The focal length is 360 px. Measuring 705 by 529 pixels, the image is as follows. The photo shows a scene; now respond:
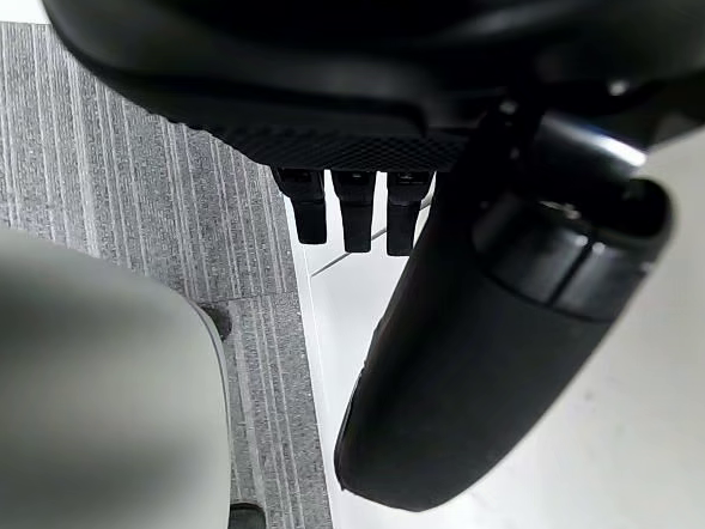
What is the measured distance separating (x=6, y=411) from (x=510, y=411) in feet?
0.502

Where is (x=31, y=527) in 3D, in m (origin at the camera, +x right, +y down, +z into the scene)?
(-0.096, 0.079, 0.108)

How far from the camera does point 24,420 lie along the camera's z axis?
0.123 meters

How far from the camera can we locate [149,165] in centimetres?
57.0

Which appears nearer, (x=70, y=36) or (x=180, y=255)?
(x=70, y=36)

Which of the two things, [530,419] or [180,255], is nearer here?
[530,419]

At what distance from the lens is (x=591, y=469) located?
0.120 meters

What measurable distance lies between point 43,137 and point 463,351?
689 millimetres

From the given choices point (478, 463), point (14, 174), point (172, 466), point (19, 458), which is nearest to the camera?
point (478, 463)

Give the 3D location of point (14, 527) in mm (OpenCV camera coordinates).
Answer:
(-98, 77, 105)

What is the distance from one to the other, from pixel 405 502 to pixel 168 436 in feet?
0.402

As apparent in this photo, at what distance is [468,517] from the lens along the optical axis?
199mm

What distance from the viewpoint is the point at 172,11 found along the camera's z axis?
0.143 feet

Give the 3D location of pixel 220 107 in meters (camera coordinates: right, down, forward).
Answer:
(-0.020, -0.024, 0.056)

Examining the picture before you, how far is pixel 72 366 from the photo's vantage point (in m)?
0.145

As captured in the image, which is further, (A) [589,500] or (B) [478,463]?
(A) [589,500]

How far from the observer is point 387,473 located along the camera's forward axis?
0.070 m

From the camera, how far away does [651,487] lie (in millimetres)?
100

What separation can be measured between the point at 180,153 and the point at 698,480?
65.6 centimetres

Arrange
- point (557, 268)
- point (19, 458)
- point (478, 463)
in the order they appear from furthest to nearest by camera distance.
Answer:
1. point (19, 458)
2. point (478, 463)
3. point (557, 268)

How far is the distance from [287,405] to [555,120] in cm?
60.0

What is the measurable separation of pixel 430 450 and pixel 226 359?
548 millimetres

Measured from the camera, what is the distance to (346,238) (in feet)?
0.533
